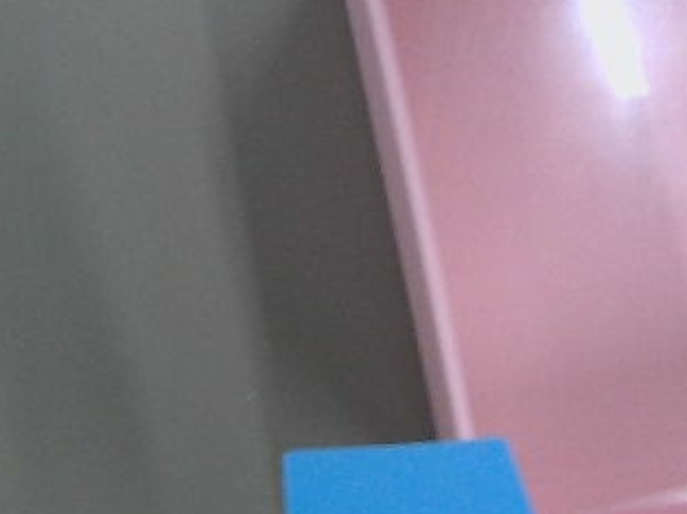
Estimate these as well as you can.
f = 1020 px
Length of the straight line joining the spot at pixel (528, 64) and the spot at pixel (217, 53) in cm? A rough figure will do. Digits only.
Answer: 12
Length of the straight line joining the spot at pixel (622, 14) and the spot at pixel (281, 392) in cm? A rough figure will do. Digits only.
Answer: 19
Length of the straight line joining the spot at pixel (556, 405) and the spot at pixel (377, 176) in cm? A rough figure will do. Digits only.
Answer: 10
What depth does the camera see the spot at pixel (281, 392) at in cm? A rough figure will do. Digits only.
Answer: 36
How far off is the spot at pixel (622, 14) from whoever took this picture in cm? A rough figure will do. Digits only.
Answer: 39
